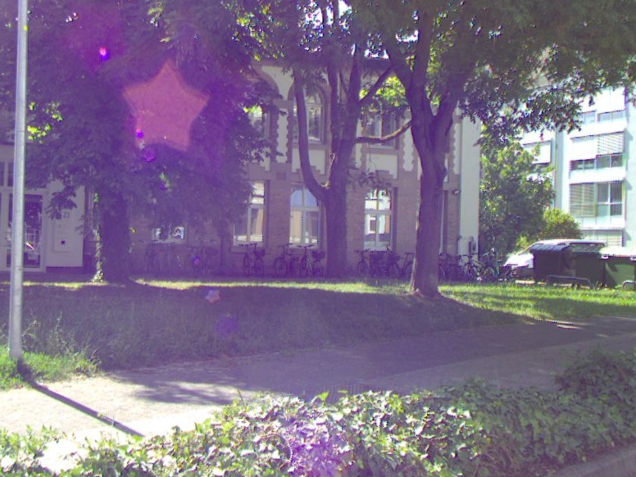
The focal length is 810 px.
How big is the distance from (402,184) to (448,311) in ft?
54.8

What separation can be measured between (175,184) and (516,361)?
21.5 ft

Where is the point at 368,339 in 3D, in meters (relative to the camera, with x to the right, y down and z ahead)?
(0.60, 1.25, 10.76)

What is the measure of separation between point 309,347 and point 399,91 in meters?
5.40

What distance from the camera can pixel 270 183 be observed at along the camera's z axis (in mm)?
28555

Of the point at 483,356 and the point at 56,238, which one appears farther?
the point at 56,238

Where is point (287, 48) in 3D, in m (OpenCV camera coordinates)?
(-0.31, -1.79, 8.02)

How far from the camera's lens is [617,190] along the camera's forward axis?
192 feet

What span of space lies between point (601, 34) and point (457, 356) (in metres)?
3.55

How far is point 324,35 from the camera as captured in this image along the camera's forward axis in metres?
7.74

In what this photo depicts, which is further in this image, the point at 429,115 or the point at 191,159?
the point at 429,115

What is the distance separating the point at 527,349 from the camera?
408 inches

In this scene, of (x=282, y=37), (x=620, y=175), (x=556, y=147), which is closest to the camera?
(x=282, y=37)

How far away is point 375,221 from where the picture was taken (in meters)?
31.0

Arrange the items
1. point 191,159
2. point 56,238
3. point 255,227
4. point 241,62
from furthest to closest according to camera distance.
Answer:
point 255,227, point 56,238, point 241,62, point 191,159

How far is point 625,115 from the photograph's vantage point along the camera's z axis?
56278mm

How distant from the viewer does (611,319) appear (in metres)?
14.9

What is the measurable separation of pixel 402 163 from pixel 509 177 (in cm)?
1692

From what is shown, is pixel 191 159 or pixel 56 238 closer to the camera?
pixel 191 159

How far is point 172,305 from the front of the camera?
12971 mm

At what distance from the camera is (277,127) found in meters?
28.6

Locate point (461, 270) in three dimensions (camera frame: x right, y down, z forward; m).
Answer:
(4.80, 1.06, 29.52)

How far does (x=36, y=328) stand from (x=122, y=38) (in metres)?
5.11
